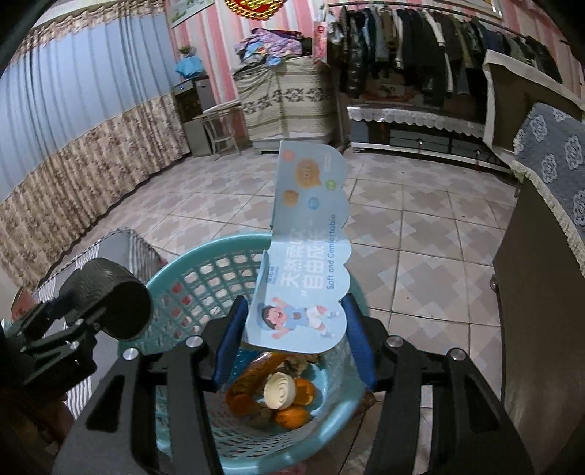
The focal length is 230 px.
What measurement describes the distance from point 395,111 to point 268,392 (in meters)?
1.833

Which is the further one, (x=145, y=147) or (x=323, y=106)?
(x=145, y=147)

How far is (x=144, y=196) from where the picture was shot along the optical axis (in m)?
1.914

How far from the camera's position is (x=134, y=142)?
195.5 cm

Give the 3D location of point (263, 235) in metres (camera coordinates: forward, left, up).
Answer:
(0.253, 0.034, 0.005)

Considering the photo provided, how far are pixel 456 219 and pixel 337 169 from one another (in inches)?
44.89

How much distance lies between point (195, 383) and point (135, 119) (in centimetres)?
292.5

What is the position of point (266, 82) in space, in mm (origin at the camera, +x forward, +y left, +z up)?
(1532, 226, 1302)

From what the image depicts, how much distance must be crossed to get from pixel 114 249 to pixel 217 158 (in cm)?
224.4

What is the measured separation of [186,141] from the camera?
2562mm

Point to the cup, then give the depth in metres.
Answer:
(110, 303), 0.123 metres

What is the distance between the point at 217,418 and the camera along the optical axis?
0.220 m

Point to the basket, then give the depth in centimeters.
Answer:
[205, 278], 27.1 centimeters

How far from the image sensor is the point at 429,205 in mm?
1068

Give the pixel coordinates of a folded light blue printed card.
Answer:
(307, 256)

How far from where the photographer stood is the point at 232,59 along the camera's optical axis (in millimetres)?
1852

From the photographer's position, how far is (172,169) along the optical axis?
2.404 metres

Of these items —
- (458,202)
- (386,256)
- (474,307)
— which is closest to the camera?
(474,307)

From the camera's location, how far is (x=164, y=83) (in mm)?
1979

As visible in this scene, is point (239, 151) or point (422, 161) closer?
point (422, 161)
